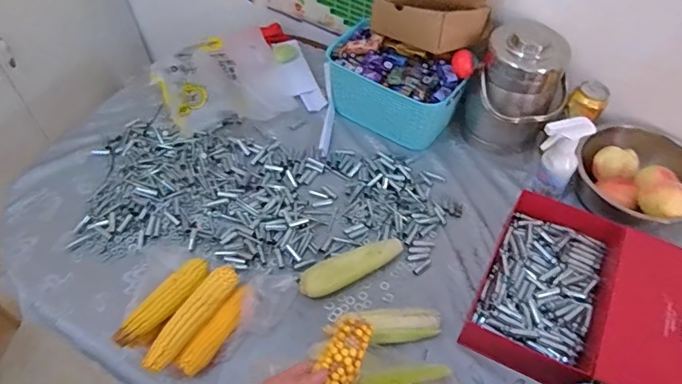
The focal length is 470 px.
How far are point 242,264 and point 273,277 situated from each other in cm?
7.8

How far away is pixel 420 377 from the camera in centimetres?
62.1

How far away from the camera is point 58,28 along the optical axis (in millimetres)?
1474

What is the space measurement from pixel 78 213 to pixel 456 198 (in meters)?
0.732

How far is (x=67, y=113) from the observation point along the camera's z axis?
1596 millimetres

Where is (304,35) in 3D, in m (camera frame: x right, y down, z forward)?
(-0.097, -0.409, 1.288)

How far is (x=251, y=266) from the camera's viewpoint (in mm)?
821

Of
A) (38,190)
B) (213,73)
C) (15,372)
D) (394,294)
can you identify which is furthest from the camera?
(15,372)

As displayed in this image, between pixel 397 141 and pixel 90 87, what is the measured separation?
116.5cm

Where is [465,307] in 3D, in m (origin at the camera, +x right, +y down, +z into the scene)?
(0.214, 0.199, 0.798)

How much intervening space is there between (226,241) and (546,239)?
577 millimetres

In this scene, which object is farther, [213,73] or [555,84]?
[213,73]

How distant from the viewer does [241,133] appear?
1031mm

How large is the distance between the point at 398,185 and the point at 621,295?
0.420 m

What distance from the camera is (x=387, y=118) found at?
1034 mm

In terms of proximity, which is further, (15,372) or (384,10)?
(15,372)

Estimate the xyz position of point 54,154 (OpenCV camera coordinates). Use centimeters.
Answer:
(-59.8, -7.5, 97.1)

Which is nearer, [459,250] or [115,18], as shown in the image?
[459,250]

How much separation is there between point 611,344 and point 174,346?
25.35 inches

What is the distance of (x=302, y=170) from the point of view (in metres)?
0.970

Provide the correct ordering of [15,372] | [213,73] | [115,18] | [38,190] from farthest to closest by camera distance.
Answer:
[115,18], [15,372], [213,73], [38,190]

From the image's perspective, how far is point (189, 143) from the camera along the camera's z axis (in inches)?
39.11

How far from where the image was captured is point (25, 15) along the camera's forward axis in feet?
4.568
